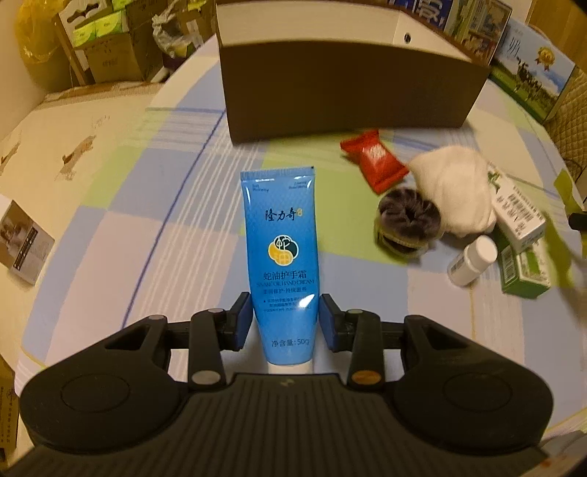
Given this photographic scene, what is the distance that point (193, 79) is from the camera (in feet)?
1.21

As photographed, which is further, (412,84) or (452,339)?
(412,84)

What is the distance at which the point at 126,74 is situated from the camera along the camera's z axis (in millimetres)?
867

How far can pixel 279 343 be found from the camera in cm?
14.6

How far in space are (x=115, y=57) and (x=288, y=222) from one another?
1.19 metres

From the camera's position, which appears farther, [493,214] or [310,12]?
[310,12]

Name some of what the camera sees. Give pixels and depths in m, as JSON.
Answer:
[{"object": "blue hand cream tube", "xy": [281, 257], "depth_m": 0.151}, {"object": "checked tablecloth", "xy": [147, 220], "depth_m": 0.235}, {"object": "brown box", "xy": [349, 95], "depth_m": 0.263}, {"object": "red sachet", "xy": [374, 160], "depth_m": 0.262}]

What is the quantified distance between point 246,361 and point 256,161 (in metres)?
0.20

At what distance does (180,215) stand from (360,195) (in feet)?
0.57

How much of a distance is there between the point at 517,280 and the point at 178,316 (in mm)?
304

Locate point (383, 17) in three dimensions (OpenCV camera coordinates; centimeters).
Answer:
(17.9, -40.4, 36.9)

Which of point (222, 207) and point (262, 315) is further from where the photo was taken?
point (222, 207)

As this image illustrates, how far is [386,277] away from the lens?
0.22m

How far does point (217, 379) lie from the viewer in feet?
0.20

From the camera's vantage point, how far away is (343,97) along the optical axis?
0.866 feet

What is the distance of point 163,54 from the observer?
896mm

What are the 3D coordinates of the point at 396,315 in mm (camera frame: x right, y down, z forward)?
(87, 66, 200)

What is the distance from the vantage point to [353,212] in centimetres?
25.2
